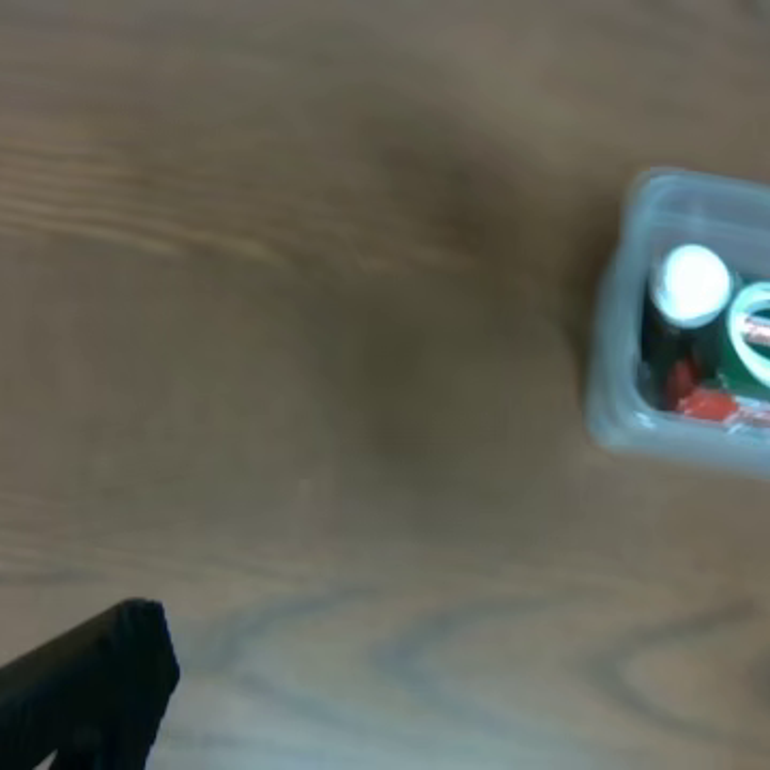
<question>am I lined up on the white cap to within 2 in
(yes/no)</question>
<answer>no</answer>
<question>How far ahead of the fingertips is the white cap, measured along the gripper's pointing direction? Reply in plain English.</question>
<answer>Estimated 9.1 in.</answer>
